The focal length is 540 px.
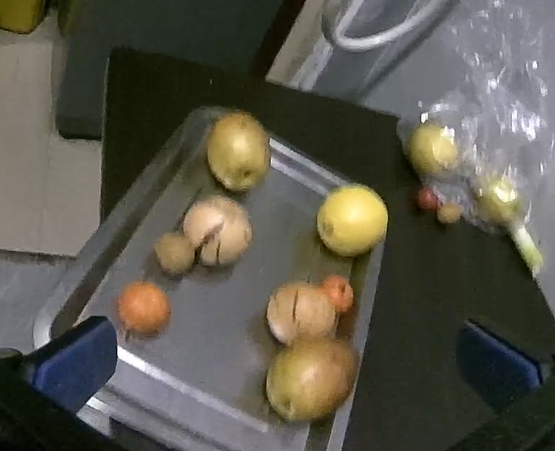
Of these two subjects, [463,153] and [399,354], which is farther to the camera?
[463,153]

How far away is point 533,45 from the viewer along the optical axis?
0.55 meters

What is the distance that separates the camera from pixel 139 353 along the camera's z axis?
0.32 m

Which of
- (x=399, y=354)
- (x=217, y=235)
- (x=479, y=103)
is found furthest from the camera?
(x=479, y=103)

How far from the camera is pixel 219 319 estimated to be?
0.37m

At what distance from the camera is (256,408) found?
33.5 cm

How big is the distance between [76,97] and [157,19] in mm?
317

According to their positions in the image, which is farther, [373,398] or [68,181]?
[68,181]

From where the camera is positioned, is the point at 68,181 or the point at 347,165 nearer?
the point at 347,165

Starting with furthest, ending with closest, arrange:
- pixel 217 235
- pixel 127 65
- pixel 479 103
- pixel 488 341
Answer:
pixel 479 103 > pixel 127 65 > pixel 217 235 > pixel 488 341

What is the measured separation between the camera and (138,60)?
505 millimetres

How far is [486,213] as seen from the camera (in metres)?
0.58

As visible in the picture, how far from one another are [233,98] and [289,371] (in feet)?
1.04

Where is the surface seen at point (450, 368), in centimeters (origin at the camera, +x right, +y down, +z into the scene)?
(14.8, 12.4, 43.0)

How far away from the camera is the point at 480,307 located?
50.0 cm

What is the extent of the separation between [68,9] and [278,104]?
3.188ft

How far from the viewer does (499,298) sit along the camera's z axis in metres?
0.52

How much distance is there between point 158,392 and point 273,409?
0.238 ft

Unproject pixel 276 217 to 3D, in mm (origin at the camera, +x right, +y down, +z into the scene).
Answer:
(-1, -7, 457)

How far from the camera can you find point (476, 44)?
55.1 cm

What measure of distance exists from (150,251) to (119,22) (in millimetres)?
959

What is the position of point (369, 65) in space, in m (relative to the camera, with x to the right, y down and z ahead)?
(0.163, -0.281, 0.906)

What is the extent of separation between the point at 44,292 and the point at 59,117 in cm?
49.9
